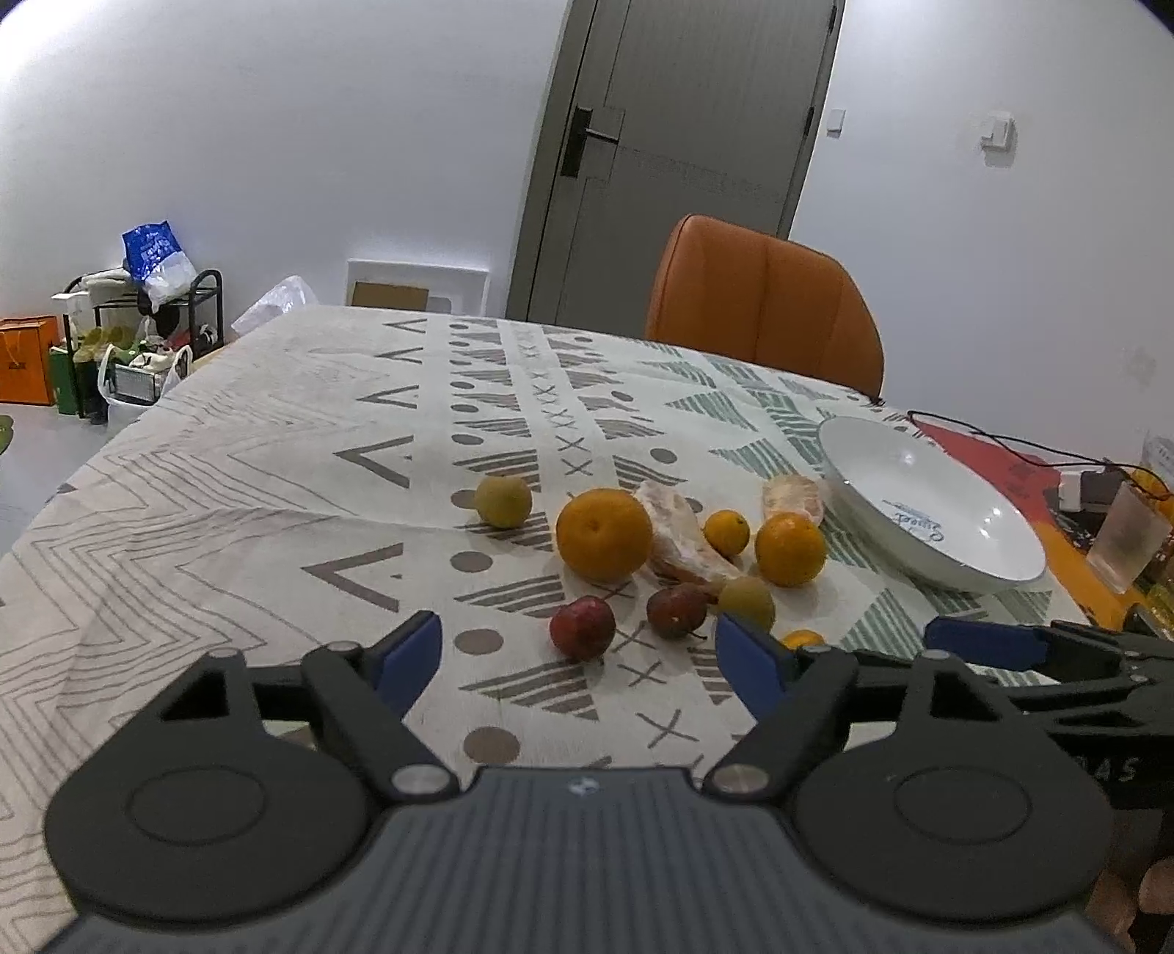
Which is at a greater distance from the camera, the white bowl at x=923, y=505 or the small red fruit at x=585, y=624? the white bowl
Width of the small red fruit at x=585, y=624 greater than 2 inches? no
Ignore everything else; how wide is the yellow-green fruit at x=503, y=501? 1.1 inches
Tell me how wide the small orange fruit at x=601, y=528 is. 1.6 inches
